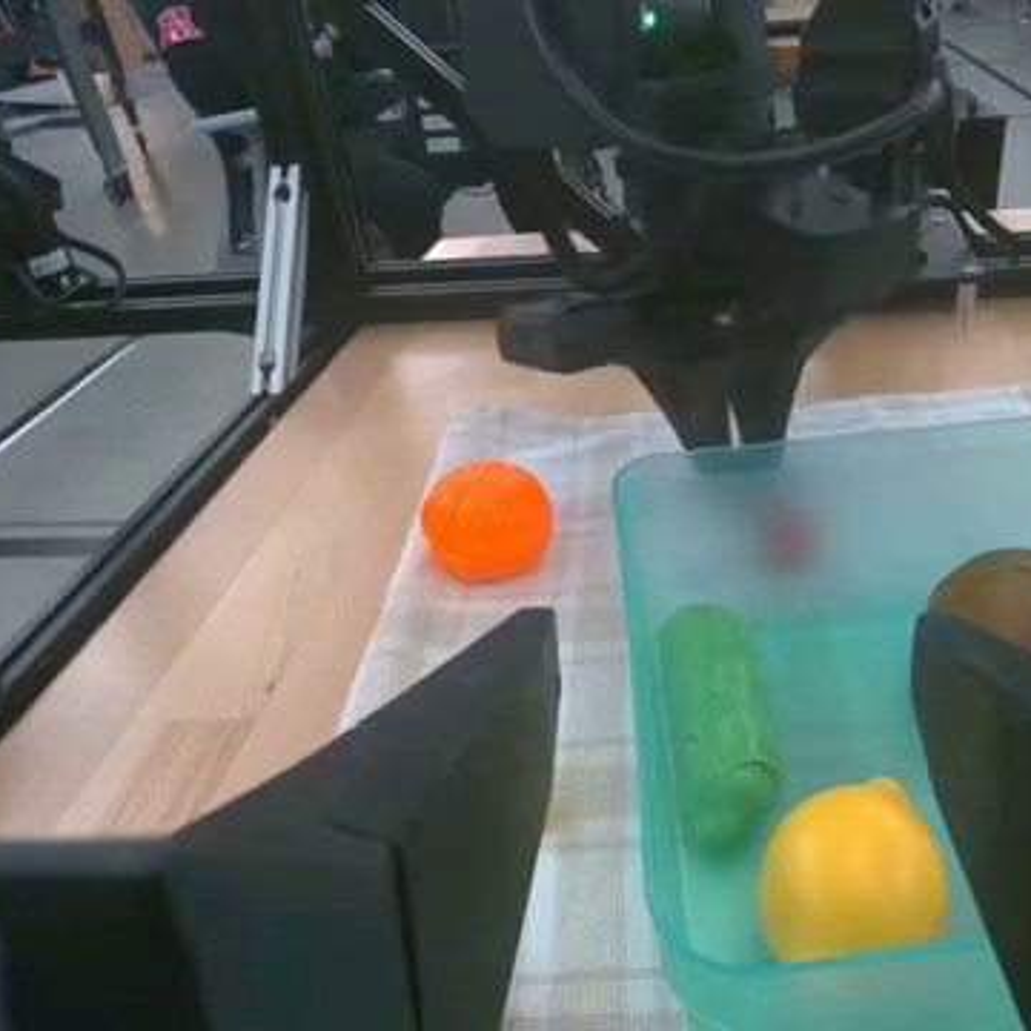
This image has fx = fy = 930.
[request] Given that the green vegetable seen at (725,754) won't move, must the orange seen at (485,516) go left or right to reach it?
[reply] Right.
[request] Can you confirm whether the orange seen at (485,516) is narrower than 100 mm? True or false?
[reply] True.
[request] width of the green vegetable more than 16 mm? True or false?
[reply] True.
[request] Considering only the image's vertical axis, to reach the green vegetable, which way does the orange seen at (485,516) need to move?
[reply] Down.
